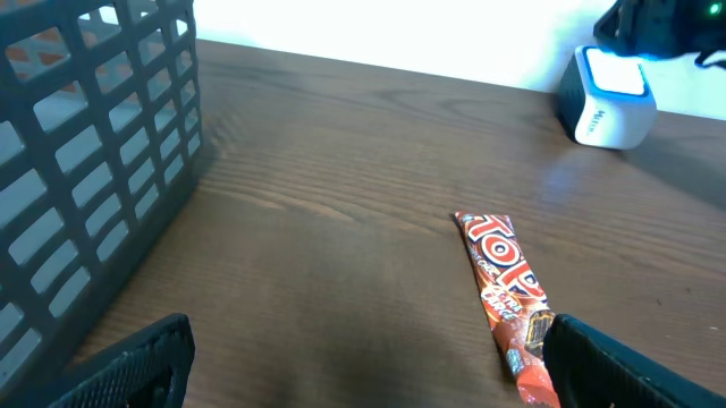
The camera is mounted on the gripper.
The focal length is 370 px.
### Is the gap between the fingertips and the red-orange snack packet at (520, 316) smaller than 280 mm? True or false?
True.

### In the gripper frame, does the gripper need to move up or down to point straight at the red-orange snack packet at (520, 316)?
Down.

